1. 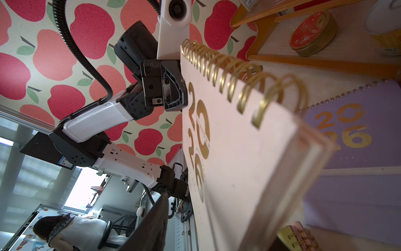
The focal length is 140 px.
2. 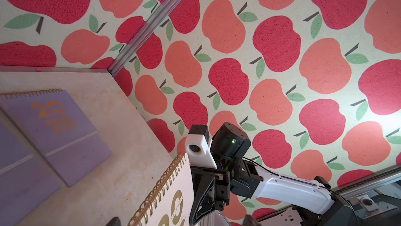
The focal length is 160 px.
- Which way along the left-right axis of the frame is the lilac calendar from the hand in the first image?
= right
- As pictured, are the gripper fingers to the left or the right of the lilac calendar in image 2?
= right
